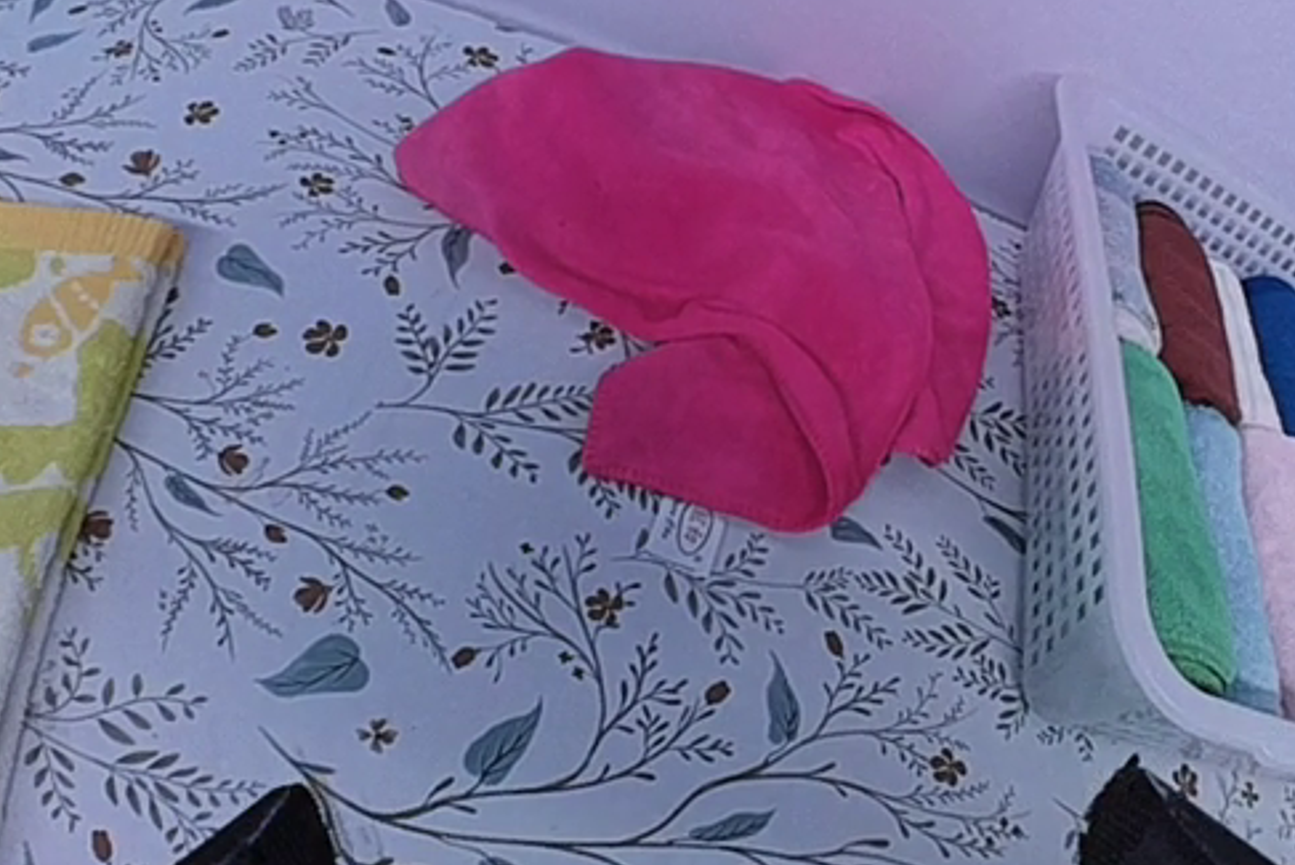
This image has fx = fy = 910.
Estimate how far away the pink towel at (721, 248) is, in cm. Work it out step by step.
True size ≈ 20.8 cm
Opposite edges: (597, 54), (868, 478)
Apparent size = √((868 - 597)² + (478 - 54)²) = 503 px
Distance from the camera = focal length · true size / apparent size = 910 · 20.8 / 503 = 37.6 cm
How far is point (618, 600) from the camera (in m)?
0.299
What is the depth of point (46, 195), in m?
0.305
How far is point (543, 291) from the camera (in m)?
0.364
